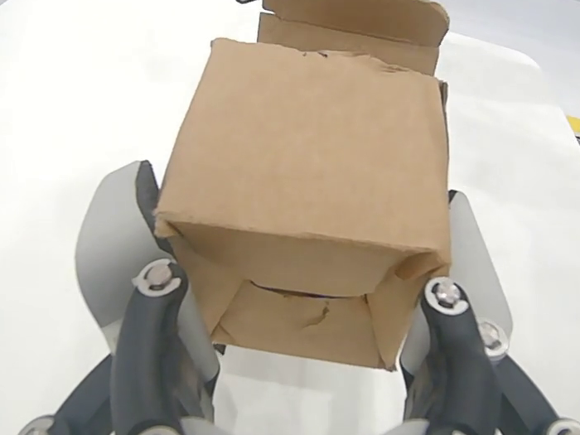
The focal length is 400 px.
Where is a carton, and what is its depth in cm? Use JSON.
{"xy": [304, 149], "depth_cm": 10.3}
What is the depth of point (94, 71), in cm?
33.1
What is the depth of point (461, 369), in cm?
7.5
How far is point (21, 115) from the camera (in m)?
0.284
